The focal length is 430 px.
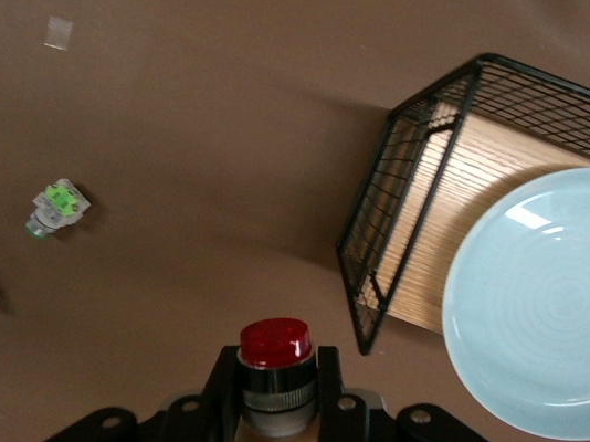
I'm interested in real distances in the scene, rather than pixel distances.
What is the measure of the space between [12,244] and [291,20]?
38.5 cm

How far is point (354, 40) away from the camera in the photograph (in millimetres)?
425

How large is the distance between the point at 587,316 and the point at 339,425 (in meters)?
0.266

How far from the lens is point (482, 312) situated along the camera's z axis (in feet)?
0.955

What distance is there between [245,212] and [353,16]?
0.751 ft

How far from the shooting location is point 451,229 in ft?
0.954

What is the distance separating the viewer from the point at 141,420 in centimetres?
50.3

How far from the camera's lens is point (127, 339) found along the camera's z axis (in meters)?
0.488

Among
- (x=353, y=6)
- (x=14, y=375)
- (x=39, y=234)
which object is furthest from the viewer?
(x=14, y=375)

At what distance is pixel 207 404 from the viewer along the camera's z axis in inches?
4.70

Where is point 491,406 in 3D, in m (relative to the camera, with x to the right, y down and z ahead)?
(0.131, 0.124, 0.284)

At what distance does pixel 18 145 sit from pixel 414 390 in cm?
50.8

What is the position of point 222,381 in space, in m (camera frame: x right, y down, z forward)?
(-0.023, 0.050, 0.136)

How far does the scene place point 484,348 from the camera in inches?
11.48

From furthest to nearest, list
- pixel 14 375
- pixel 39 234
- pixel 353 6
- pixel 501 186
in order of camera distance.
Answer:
pixel 14 375, pixel 39 234, pixel 353 6, pixel 501 186

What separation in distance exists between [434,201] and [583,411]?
0.180m

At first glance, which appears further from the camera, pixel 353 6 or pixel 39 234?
pixel 39 234

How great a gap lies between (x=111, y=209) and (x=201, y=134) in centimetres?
12.8

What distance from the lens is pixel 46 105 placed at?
1.478 ft

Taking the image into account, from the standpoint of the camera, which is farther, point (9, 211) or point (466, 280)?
point (9, 211)

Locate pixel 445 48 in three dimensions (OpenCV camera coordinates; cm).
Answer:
(15.3, -17.5, 42.2)

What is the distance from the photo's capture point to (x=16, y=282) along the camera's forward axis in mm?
483
